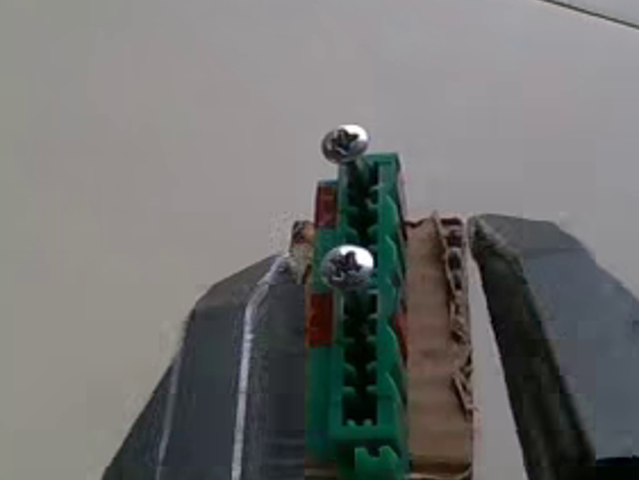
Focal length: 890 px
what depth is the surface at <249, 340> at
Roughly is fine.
Around 8 cm.

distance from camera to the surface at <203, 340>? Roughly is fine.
The depth is 8 cm.

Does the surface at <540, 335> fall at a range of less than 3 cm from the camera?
no

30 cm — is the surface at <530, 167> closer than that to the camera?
yes

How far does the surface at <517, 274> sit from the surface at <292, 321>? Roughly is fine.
Looks like 3 cm.

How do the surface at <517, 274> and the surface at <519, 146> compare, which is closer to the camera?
Going with the surface at <517, 274>.

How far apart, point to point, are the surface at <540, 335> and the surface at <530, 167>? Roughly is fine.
Approximately 6 cm.

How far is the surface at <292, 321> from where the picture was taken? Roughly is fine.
The depth is 10 cm.

